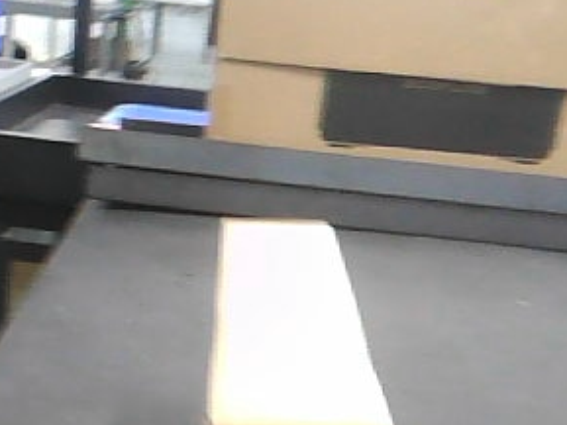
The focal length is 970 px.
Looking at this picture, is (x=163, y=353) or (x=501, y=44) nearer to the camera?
(x=163, y=353)

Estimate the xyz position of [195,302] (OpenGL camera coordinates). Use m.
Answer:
(-0.070, -0.072, -0.769)

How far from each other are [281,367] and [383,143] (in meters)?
0.732

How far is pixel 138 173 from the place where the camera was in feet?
3.283

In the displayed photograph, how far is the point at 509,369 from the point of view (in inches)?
28.47

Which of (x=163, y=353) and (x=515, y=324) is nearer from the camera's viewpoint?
(x=163, y=353)

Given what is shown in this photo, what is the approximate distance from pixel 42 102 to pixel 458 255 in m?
1.027

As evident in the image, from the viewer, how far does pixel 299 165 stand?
3.291ft

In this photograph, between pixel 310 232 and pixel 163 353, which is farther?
pixel 163 353

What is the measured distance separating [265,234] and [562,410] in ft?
0.989

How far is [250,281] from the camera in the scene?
0.400 metres

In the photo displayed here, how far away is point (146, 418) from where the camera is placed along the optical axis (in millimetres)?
571

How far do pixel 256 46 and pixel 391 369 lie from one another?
42.5 cm

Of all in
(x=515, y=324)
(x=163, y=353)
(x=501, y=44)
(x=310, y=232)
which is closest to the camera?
(x=310, y=232)

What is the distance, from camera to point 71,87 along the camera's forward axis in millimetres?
1761

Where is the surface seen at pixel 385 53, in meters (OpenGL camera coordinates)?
(0.101, 0.160, -1.002)

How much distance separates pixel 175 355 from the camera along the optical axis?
66.4cm

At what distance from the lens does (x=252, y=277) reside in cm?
40.6

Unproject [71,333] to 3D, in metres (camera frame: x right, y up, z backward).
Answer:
(-0.154, -0.089, -0.690)

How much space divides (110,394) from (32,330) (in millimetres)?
125

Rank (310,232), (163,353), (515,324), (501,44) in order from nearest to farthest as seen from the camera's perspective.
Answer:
1. (310,232)
2. (163,353)
3. (515,324)
4. (501,44)

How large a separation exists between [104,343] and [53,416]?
115mm

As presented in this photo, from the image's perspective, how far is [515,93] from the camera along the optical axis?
1.033 meters
